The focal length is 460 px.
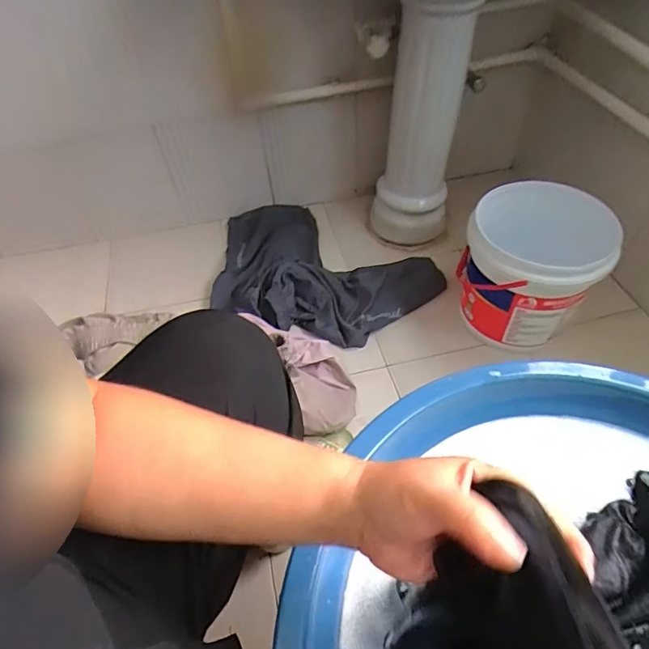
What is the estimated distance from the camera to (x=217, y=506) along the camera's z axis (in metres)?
0.280

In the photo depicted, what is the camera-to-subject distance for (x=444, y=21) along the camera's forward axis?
0.798m

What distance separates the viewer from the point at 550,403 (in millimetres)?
464

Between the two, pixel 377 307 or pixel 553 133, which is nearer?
pixel 377 307

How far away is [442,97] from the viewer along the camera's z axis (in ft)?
3.092

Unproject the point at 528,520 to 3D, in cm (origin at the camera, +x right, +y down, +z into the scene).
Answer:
(10.1, 9.7, 22.7)

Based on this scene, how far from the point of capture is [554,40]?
3.559 feet

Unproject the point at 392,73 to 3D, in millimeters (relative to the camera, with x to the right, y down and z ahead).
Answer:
(152, -566, 1033)

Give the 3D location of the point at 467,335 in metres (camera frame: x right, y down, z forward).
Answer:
(0.305, 0.023, 0.977)

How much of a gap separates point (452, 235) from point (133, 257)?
3.085ft

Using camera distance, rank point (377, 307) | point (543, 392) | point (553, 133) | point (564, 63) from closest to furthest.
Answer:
point (543, 392), point (377, 307), point (564, 63), point (553, 133)

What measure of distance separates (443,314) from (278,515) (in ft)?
2.706

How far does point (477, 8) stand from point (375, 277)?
55.0cm

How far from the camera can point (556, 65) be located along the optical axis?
116.0 cm

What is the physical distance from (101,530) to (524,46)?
4.272 ft

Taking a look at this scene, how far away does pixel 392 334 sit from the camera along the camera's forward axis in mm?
1013

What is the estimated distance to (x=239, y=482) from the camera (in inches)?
10.94

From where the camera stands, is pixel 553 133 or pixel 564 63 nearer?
pixel 564 63

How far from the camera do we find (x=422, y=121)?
1.006 meters

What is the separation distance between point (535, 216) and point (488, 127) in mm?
620

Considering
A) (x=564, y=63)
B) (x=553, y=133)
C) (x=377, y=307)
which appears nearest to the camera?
(x=377, y=307)

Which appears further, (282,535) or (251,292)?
(251,292)

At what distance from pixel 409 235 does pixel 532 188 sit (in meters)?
0.381
